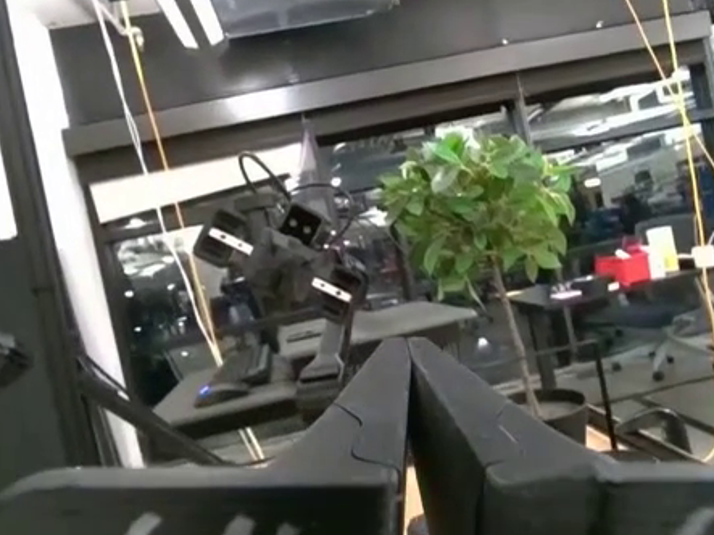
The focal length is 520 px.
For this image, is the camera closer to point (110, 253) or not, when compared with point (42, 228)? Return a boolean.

False

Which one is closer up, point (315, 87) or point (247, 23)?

point (247, 23)

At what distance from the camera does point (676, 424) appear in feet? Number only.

2.2

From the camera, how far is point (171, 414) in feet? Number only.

3.8

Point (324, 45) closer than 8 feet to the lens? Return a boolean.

False

